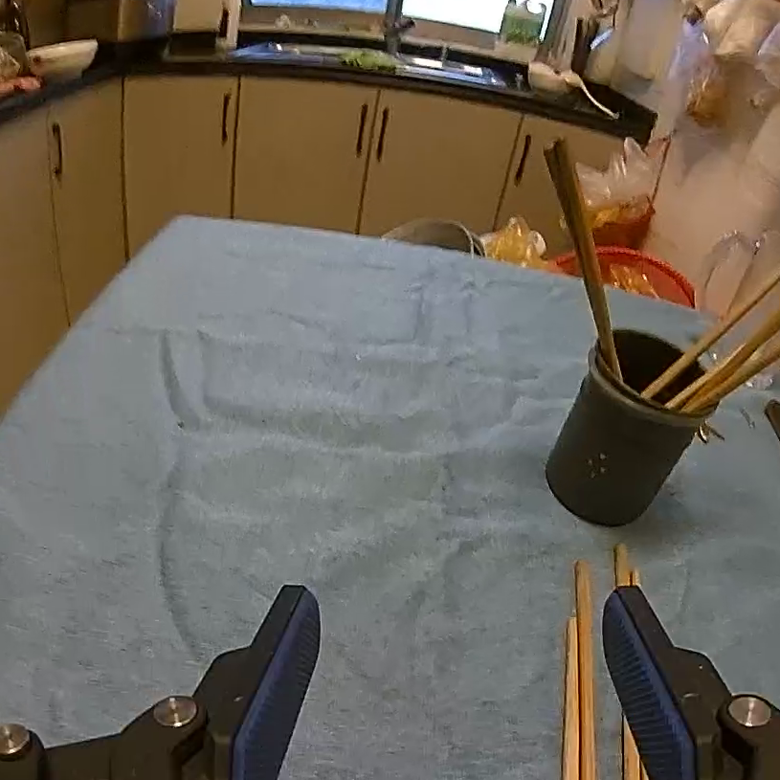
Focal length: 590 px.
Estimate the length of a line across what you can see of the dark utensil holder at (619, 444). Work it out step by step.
True size ≈ 12.5 cm
Edges: (593, 523), (665, 340)
Apparent size = √((665 - 593)² + (523 - 340)²) = 197 px
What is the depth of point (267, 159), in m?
1.360
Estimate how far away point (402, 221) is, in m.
1.502
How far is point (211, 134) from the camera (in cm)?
129.5
